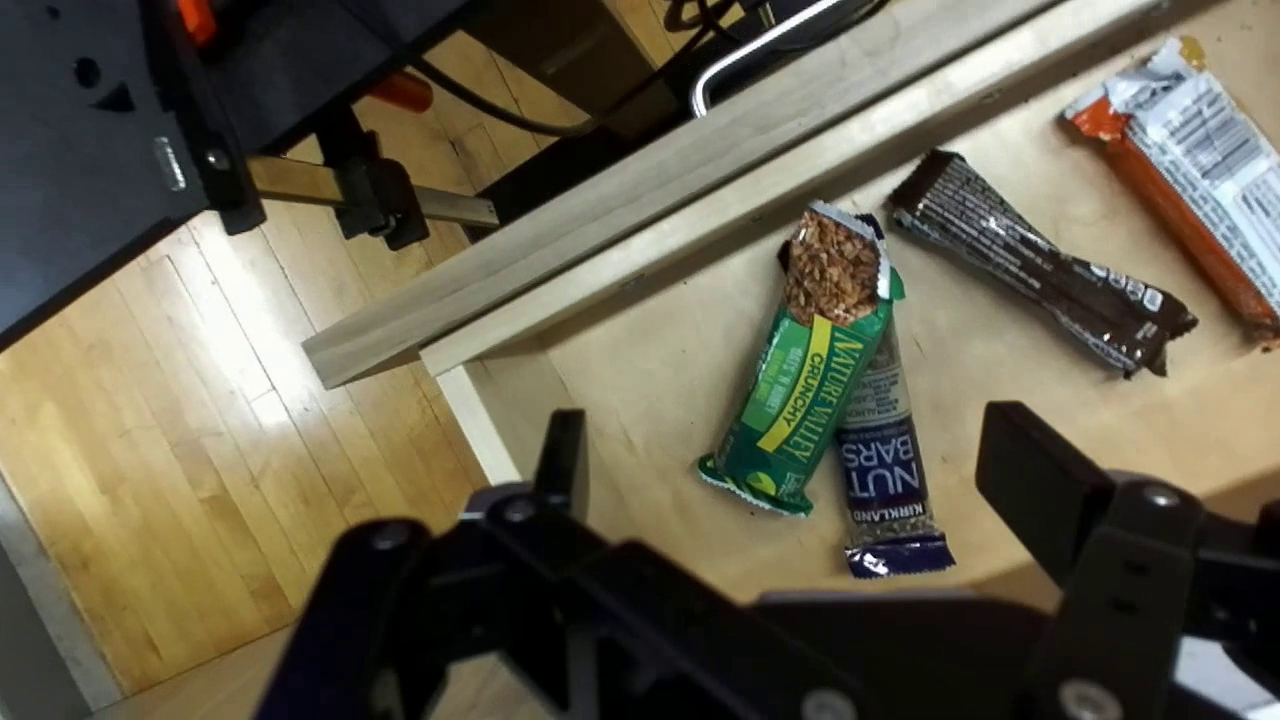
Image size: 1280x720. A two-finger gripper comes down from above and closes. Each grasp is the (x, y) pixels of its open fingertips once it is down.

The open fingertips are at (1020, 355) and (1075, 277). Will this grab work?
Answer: No

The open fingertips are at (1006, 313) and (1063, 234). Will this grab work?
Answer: Yes

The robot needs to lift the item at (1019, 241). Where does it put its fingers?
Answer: [[993, 312], [1063, 226]]

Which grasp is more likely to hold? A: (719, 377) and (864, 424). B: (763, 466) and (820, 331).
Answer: A

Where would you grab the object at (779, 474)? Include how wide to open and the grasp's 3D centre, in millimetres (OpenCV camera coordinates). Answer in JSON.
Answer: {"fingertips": [[739, 337], [874, 390]], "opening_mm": 64, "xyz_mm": [72, 6, 331]}

